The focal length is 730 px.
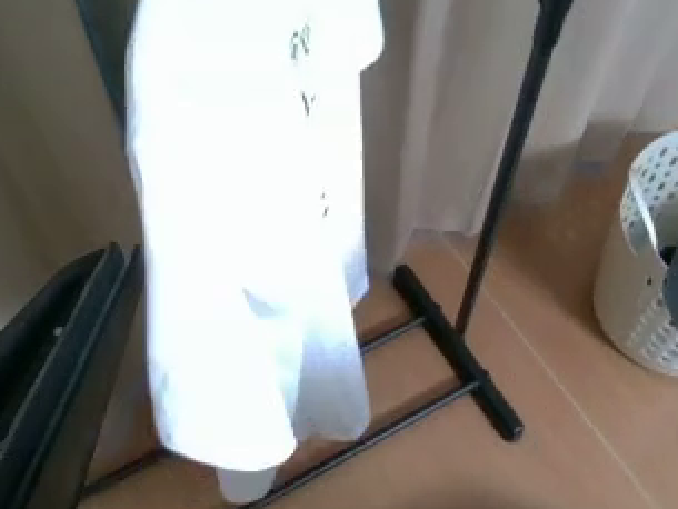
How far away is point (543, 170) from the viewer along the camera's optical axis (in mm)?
1469

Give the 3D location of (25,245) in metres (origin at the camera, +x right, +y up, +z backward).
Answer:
(-0.407, 0.011, -0.938)

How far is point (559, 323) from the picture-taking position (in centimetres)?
144.2

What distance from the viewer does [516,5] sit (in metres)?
1.02

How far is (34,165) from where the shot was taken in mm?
840

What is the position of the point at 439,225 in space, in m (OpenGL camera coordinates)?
(0.210, 0.059, -1.518)

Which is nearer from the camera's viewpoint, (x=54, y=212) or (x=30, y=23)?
(x=30, y=23)

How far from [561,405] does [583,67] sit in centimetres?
61.1

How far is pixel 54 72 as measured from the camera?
2.399 feet

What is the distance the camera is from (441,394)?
134.2 cm

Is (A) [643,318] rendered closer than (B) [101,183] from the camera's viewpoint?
No

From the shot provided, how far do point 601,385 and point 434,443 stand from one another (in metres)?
0.35

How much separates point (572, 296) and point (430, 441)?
1.458 ft

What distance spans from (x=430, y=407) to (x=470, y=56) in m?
0.62

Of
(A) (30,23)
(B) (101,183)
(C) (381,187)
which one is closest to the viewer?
(A) (30,23)

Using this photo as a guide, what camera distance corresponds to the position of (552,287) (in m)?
1.49

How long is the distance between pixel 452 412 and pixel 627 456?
328mm

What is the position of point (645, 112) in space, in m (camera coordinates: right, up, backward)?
(0.678, 0.314, -1.596)

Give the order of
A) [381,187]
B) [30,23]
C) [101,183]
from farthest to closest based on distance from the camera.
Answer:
[381,187] → [101,183] → [30,23]

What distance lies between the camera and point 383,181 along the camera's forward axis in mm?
1216

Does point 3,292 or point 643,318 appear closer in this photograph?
point 3,292

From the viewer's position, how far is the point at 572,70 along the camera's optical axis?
1.20 metres

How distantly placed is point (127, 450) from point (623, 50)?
1162 millimetres
